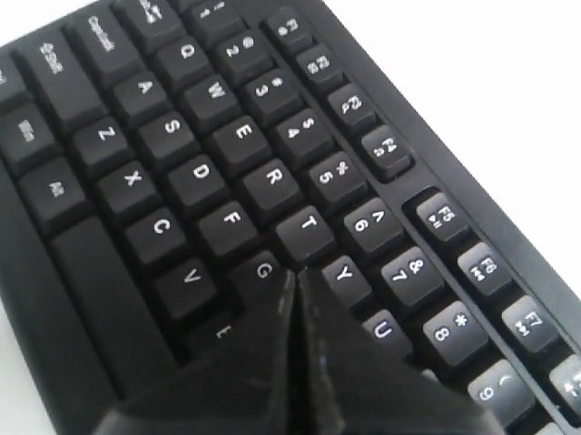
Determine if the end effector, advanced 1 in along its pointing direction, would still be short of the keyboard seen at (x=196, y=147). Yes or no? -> yes
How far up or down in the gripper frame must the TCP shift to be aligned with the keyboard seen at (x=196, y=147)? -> Shift 1.5 in up.
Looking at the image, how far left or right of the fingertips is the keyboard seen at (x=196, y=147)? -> About 1.2 in to the left, I think.
